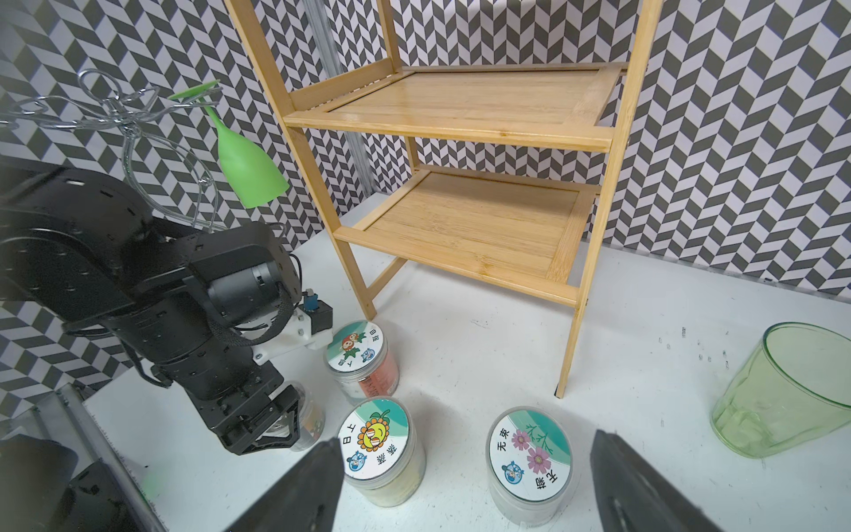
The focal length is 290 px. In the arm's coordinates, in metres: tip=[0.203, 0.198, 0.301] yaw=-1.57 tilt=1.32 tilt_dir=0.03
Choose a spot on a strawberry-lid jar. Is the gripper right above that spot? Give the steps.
Strawberry-lid jar: at (357, 354)
Going straight down, the gripper lands: below the picture
Offset right in the picture ≈ -0.136 m
Offset up in the picture ≈ 0.182 m
Picture right, in the arm's axes = (cos(yaw), sin(yaw)) = (cos(-1.57), sin(-1.57)) = (0.001, -1.000)
Picture up, in the arm's axes = (-sin(yaw), cos(yaw)) = (1.000, 0.001)
Move = offset right × picture right + offset up × picture up = -0.136 × (0.001, -1.000) + 0.182 × (1.000, 0.001) = (0.182, 0.136) m
Goal = tip + move = (0.203, 0.198) + (0.182, 0.136) = (0.385, 0.334) m
Distance to move = √(0.182² + 0.136²) = 0.227 m
Lined up (within 0.02 m)? 0.227 ≥ 0.02, so no
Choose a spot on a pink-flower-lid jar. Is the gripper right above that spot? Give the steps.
Pink-flower-lid jar: at (529, 449)
Going straight down, the gripper lands: below the picture
Offset right in the picture ≈ 0.056 m
Offset up in the picture ≈ 0.075 m
Picture right, in the arm's axes = (cos(yaw), sin(yaw)) = (cos(-1.57), sin(-1.57)) = (0.001, -1.000)
Picture up, in the arm's axes = (-sin(yaw), cos(yaw)) = (1.000, 0.001)
Move = offset right × picture right + offset up × picture up = 0.056 × (0.001, -1.000) + 0.075 × (1.000, 0.001) = (0.075, -0.056) m
Goal = tip + move = (0.203, 0.198) + (0.075, -0.056) = (0.278, 0.142) m
Distance to move = √(0.075² + (-0.056)²) = 0.094 m
Lined up (within 0.02 m)? 0.094 ≥ 0.02, so no
